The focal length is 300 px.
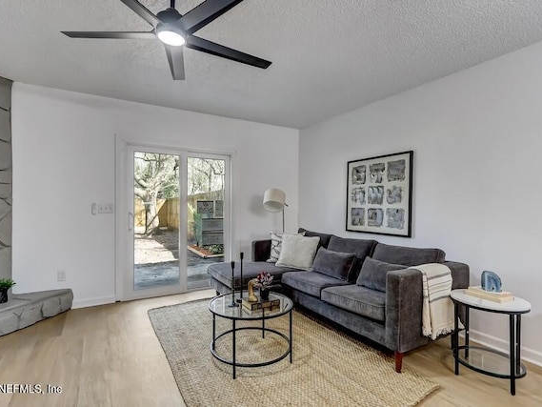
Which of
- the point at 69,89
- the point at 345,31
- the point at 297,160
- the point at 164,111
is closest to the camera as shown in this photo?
the point at 345,31

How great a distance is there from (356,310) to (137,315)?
2.35 meters

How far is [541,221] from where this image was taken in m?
2.45

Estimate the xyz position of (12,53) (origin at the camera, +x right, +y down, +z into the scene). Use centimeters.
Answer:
(-227, -131, 261)

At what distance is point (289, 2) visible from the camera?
1969mm

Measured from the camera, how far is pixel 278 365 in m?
2.30

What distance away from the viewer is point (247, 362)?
2.31 meters

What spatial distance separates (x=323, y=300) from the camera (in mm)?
2919

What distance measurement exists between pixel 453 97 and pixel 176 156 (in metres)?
3.35

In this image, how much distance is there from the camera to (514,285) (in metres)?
2.58

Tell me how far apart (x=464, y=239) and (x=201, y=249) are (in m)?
3.22

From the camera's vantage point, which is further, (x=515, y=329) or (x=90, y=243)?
(x=90, y=243)

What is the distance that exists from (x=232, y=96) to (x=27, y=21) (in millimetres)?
2000

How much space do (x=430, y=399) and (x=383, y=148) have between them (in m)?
2.64

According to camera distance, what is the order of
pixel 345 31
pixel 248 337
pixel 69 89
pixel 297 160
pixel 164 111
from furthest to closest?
1. pixel 297 160
2. pixel 164 111
3. pixel 69 89
4. pixel 248 337
5. pixel 345 31

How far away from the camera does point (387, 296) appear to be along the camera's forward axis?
90.2 inches

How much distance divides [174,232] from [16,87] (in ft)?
7.80

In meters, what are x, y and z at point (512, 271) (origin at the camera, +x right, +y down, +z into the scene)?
(2.03, 0.57, 2.60)

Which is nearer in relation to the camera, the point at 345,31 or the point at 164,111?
the point at 345,31

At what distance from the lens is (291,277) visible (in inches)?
132

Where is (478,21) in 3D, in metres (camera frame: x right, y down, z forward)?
(1.47, -1.29, 2.19)

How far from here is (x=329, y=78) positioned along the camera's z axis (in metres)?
3.16

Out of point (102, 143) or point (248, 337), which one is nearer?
point (248, 337)
